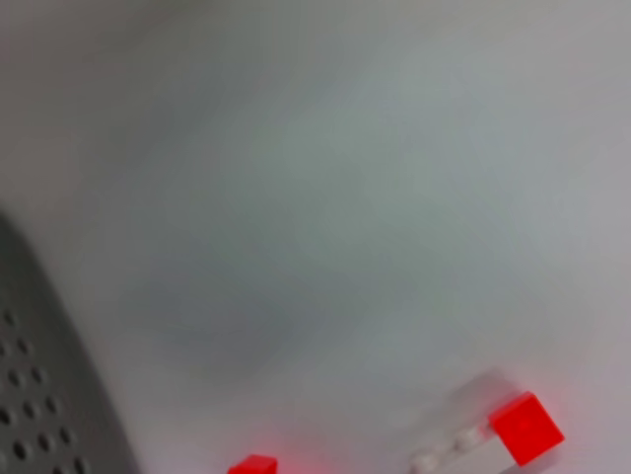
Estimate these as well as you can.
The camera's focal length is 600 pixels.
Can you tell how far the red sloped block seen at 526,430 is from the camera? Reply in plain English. In this image, the depth of the red sloped block seen at 526,430 is roughly 7.0 inches.
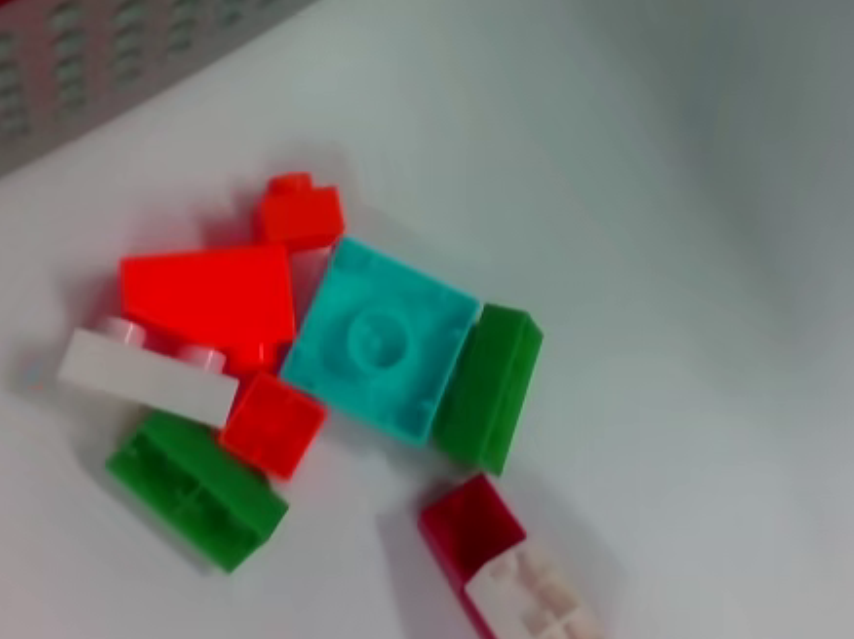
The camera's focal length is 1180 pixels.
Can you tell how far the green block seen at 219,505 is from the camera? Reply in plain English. In this image, the depth of the green block seen at 219,505 is roughly 8.8 inches.
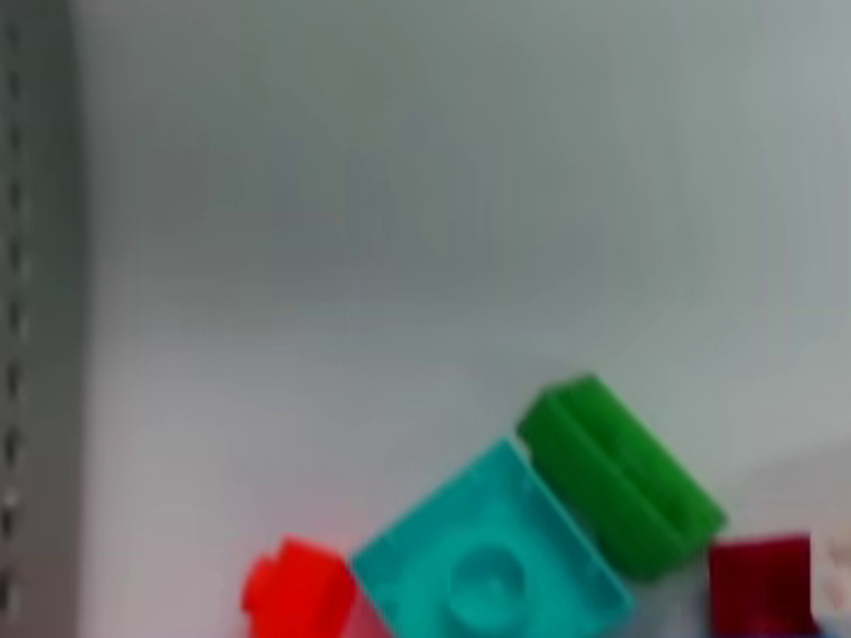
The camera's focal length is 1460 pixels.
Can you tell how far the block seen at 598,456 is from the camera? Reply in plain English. In this image, the depth of the block seen at 598,456 is roughly 8.6 inches.
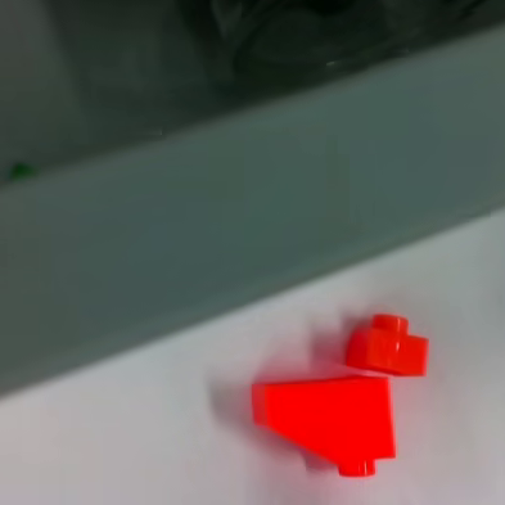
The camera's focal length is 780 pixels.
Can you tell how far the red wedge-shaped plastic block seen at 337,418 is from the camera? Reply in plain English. In this image, the depth of the red wedge-shaped plastic block seen at 337,418 is roughly 7.4 inches.
